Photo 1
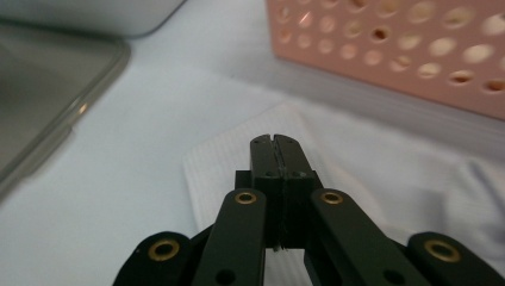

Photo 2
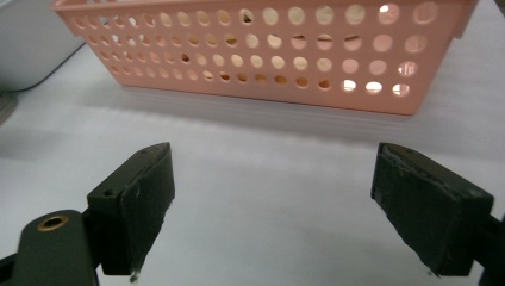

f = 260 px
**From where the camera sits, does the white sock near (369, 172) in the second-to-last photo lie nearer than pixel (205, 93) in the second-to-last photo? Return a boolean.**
true

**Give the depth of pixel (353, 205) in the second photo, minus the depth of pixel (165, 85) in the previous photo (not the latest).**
-6.2 cm

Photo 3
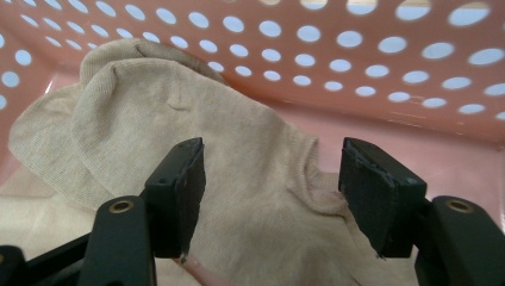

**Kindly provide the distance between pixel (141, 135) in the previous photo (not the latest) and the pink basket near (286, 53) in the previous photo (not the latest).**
13.1 cm

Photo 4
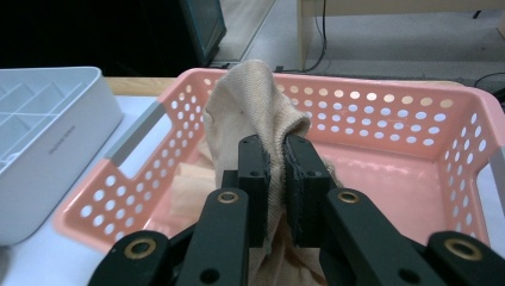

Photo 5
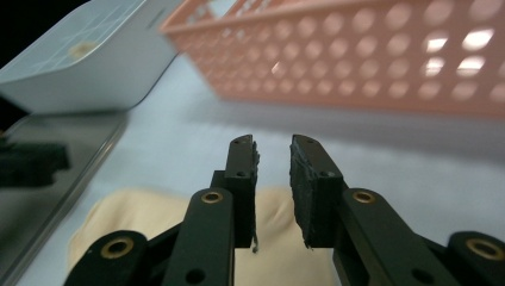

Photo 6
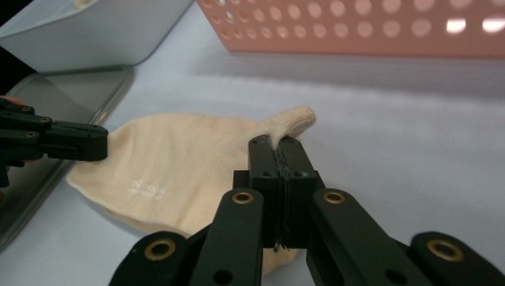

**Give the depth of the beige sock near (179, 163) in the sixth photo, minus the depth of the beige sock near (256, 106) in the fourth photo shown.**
7.1 cm

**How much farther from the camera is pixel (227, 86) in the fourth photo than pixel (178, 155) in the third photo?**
5.5 cm

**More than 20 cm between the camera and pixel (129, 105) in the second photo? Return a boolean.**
true

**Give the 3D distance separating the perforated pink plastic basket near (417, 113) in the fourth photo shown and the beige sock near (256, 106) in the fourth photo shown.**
19.6 cm

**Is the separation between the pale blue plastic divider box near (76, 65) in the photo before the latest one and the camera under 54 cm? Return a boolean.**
true

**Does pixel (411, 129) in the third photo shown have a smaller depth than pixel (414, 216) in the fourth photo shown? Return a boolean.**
true

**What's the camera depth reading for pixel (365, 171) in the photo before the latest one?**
15.2 cm

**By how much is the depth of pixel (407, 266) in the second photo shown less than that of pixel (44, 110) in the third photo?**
2.8 cm

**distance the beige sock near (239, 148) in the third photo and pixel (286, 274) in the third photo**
6.3 cm

